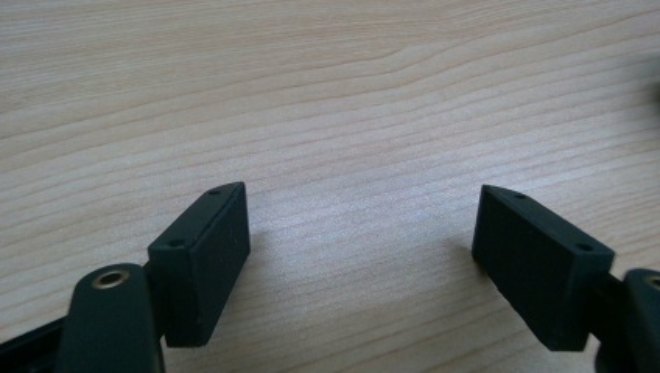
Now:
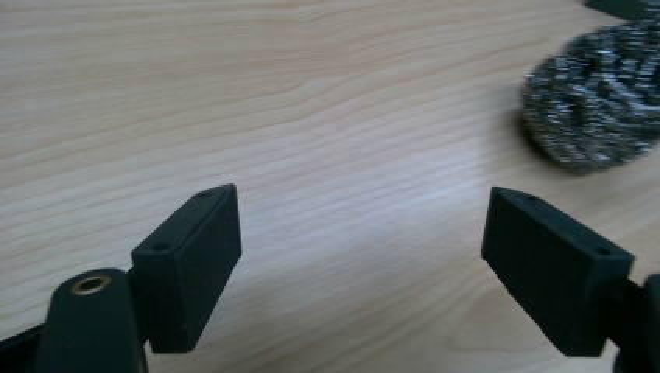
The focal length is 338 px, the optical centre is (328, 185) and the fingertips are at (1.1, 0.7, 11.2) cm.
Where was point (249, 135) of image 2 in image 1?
[342, 103]
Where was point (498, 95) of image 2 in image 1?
[637, 65]
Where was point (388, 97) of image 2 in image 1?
[499, 65]
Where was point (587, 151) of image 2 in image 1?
out of view
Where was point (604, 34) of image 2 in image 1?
out of view
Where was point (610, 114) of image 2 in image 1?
out of view
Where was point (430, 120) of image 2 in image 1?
[552, 92]
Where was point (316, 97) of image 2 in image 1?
[416, 64]
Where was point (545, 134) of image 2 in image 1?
out of view
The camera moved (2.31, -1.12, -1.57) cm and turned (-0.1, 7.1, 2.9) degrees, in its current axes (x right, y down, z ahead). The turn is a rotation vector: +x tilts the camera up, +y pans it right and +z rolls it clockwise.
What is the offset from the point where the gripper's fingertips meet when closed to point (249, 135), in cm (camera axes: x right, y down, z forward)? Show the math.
Match in image 1: (342, 103)
Lens distortion: small
Without the rotation = (342, 103) rotated by (0.1, -7.1, -2.9) degrees = (296, 103)
Disparity in x = 296 - 249 = 47 px
Pixels from centre = 296 - 328 = -32 px
Depth = (focal length * move right - pixels from centre * move ahead) / disparity = (338 * 2.31 - (-32) * (-1.57)) / 47 = (780.78 - 50.24) / 47 = 730.54 / 47 = 15.5 cm
Right of the camera = (x - centre x) * depth / focal length = (249 - 328) * 15.5 / 338 = -3.6 cm
Down from the camera = (y - centre y) * depth / focal length = (135 - 185) * 15.5 / 338 = -2.3 cm
From the fingertips = (right, down, depth) - fingertips = (-3.6, -2.3, 15.5) - (1.1, 0.7, 11.2) = (-4.7, -3.0, 4.3) cm
If I closed now, would that point be between the fingertips? no
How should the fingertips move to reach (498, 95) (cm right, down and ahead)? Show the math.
Match in image 1: (637, 65)
Lens distortion: small
Without the rotation = (637, 65) rotated by (0.1, -7.1, -2.9) degrees = (562, 63)
Disparity in x = 562 - 498 = 64 px
Pixels from centre = 562 - 328 = 234 px
Depth = (focal length * move right - pixels from centre * move ahead) / disparity = (338 * 2.31 - 234 * (-1.57)) / 64 = (780.78 - (-367.38)) / 64 = 1148.16 / 64 = 17.9 cm
Right of the camera: about 9.1 cm
Down from the camera: about -4.9 cm
From the fingertips = (right, down, depth) - fingertips = (9.1, -4.9, 17.9) - (1.1, 0.7, 11.2) = (8.0, -5.6, 6.7) cm
If I closed now, would that point be between the fingertips? no
